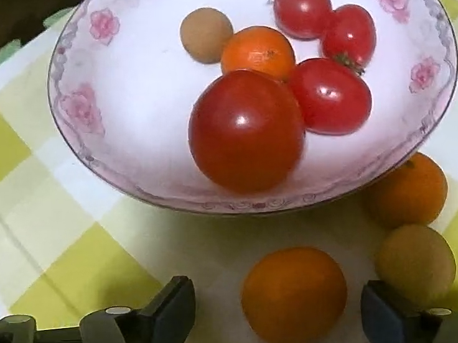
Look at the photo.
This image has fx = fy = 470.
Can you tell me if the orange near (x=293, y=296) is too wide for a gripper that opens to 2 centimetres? yes
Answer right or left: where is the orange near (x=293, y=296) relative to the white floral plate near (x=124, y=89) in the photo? right
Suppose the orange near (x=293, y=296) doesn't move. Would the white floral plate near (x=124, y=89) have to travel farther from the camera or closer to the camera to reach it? closer
